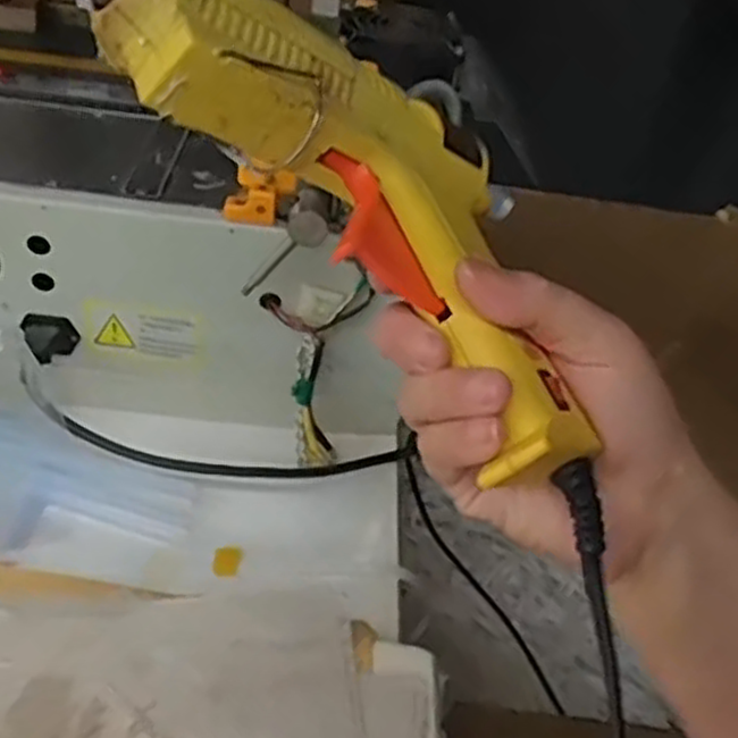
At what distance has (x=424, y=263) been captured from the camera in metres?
0.281

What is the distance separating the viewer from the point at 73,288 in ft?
1.915

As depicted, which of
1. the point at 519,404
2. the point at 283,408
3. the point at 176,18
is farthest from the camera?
the point at 283,408

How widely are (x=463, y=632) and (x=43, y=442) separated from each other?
1.065ft

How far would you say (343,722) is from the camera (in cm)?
41.0

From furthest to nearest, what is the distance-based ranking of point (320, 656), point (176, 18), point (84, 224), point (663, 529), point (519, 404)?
point (84, 224)
point (320, 656)
point (663, 529)
point (519, 404)
point (176, 18)

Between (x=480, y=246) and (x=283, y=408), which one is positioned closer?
(x=480, y=246)

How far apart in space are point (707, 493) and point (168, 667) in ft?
0.876

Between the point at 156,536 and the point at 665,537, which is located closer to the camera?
the point at 665,537

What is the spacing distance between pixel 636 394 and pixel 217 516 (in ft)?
1.199

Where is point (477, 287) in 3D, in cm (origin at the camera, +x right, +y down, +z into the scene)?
(3.3, -2.5, 26.0)

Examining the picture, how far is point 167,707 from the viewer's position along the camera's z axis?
1.325 ft

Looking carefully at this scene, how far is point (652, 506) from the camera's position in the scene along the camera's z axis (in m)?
0.288

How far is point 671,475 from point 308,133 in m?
0.161

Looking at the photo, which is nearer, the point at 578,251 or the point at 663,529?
the point at 663,529

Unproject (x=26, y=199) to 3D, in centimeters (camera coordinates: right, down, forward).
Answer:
(-21.8, -10.8, 53.4)

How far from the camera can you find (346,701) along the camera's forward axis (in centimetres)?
41.8

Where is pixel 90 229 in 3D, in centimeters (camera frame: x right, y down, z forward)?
(-18.2, -9.1, 55.1)

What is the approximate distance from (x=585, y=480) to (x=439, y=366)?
0.190 feet

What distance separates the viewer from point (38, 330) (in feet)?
1.941

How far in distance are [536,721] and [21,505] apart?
35.5 cm

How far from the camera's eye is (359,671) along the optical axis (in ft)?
1.403

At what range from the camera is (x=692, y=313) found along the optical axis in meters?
1.254
